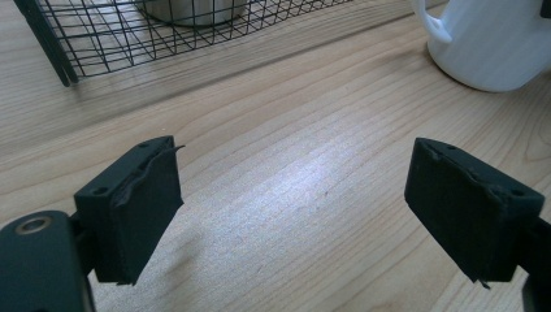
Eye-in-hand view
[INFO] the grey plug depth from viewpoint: Grey plug not visible.
[INFO] the white mug camera distance: 19 cm.
[INFO] the spot at pixel (389, 86) camera range: 20 cm.
